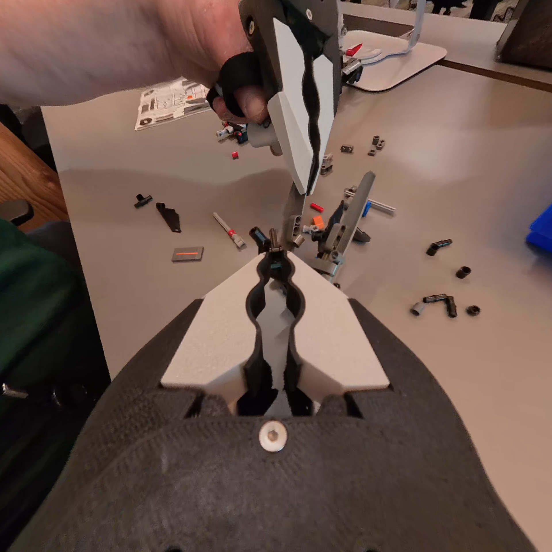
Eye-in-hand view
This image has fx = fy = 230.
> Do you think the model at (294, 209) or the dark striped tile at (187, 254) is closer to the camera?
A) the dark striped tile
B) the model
B
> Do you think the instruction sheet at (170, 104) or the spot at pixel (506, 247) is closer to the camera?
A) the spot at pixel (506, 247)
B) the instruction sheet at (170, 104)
A
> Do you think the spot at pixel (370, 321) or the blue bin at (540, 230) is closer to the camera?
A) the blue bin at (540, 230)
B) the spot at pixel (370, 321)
B
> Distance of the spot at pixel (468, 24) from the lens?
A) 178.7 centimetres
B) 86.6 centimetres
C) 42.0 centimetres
C
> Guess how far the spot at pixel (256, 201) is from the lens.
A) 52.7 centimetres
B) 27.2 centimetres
B
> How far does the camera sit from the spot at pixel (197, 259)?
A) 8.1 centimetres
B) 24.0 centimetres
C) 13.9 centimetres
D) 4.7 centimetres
B
